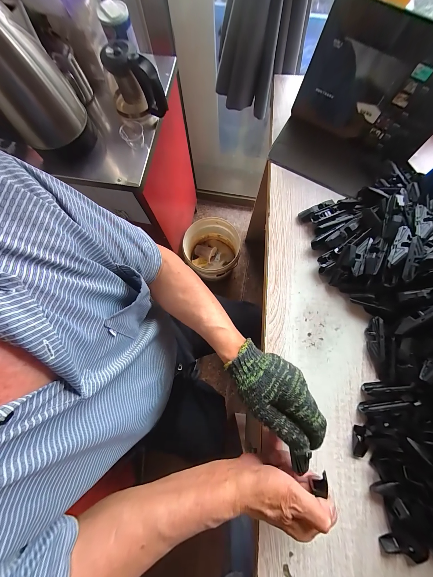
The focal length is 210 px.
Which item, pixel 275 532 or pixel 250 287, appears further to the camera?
pixel 250 287

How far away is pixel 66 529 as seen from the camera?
0.772 feet

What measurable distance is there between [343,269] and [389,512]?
357 millimetres

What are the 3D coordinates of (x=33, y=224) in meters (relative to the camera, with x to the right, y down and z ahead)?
(-0.164, -0.057, 0.190)

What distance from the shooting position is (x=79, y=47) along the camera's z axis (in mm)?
479

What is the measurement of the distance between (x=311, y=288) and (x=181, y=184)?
2.726 feet

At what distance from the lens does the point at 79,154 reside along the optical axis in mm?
480

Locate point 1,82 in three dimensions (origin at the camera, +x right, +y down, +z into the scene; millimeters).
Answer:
(-368, -353, 365)

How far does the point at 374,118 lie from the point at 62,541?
2.573ft

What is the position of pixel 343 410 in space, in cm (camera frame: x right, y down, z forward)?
(20.4, 19.5, 34.2)

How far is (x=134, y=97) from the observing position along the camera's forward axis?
0.478 meters

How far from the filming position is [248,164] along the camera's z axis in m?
1.181

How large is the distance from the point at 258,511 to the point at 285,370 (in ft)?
0.517

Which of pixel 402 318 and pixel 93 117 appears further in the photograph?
pixel 93 117

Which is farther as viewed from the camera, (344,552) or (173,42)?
(173,42)

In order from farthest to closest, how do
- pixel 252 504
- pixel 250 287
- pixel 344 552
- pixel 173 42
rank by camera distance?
pixel 250 287, pixel 173 42, pixel 344 552, pixel 252 504

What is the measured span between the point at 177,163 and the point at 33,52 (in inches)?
21.21

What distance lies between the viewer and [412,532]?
0.954ft

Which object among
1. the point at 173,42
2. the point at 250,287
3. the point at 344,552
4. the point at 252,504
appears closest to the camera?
the point at 252,504

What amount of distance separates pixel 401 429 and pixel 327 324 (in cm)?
17.5

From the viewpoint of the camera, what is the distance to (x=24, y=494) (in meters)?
0.179

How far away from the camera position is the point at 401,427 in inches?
12.42

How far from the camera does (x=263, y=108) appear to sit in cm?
55.8
